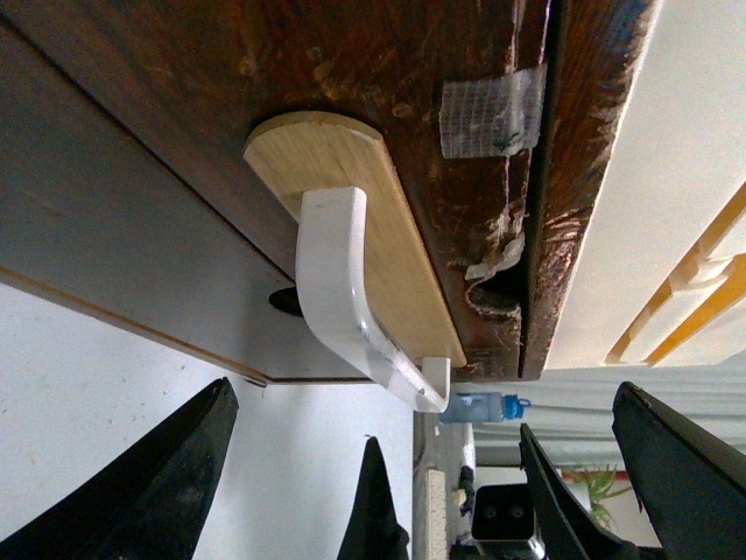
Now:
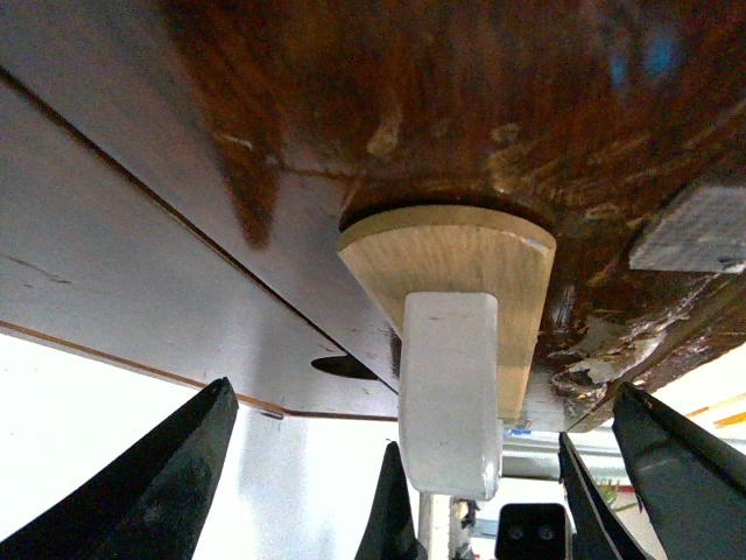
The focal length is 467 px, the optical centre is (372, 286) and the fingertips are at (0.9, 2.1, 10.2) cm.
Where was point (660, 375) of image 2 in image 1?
[545, 284]
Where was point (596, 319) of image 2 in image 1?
[457, 217]
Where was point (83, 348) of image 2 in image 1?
[79, 300]
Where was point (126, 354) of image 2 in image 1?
[115, 306]
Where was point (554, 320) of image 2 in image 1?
[427, 221]
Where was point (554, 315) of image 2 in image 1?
[424, 215]
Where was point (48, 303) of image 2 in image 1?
[46, 243]
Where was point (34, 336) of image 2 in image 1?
[34, 286]
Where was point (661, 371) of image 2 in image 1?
[543, 281]
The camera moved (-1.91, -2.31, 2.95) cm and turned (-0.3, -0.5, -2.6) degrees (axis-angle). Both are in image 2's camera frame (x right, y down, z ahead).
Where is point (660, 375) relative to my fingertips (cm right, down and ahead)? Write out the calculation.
Same point in image 1: (545, 284)
Lens distortion: small
With the camera's turn undone = (545, 284) rotated by (0.3, 0.5, 2.6) degrees = (550, 290)
Shift in x = 550 - 660 = -110 px
Pixels from centre = 550 - 372 = 178 px
Depth = (focal length × move right - pixels from centre × move ahead) / shift = (467 × (-1.91) - 178 × 2.95) / (-110) = (-891.97 - 525.1) / (-110) = -1417.07 / (-110) = 12.9 cm
Right of the camera = (x - centre x) × depth / focal length = (660 - 372) × 12.9 / 467 = 8.0 cm
Down from the camera = (y - centre y) × depth / focal length = (375 - 286) × 12.9 / 467 = 2.5 cm
From the fingertips = (right, down, depth) - fingertips = (8.0, 2.5, 12.9) - (0.9, 2.1, 10.2) = (7.1, 0.4, 2.7) cm
Is that point where the fingertips would close? no
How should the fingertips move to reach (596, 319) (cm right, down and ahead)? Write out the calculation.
Same point in image 1: (457, 217)
Lens distortion: small
With the camera's turn undone = (457, 217) rotated by (0.3, 0.5, 2.6) degrees = (464, 218)
Shift in x = 464 - 596 = -132 px
Pixels from centre = 464 - 372 = 92 px
Depth = (focal length × move right - pixels from centre × move ahead) / shift = (467 × (-1.91) - 92 × 2.95) / (-132) = (-891.97 - 271.4) / (-132) = -1163.37 / (-132) = 8.8 cm
Right of the camera = (x - centre x) × depth / focal length = (596 - 372) × 8.8 / 467 = 4.2 cm
Down from the camera = (y - centre y) × depth / focal length = (319 - 286) × 8.8 / 467 = 0.6 cm
From the fingertips = (right, down, depth) - fingertips = (4.2, 0.6, 8.8) - (0.9, 2.1, 10.2) = (3.3, -1.5, -1.4) cm
Is that point where the fingertips would close? no
